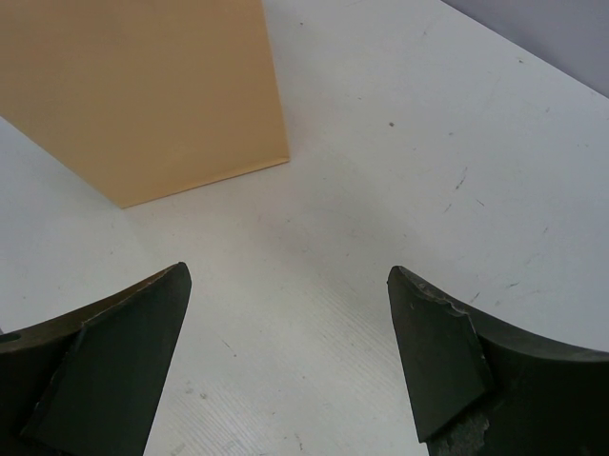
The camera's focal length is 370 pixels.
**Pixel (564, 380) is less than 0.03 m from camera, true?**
no

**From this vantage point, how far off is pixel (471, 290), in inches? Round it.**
15

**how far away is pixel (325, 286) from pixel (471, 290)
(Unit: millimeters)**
155

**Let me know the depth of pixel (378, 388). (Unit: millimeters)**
362

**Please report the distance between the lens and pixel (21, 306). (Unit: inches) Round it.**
16

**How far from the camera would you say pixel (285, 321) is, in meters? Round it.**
0.39

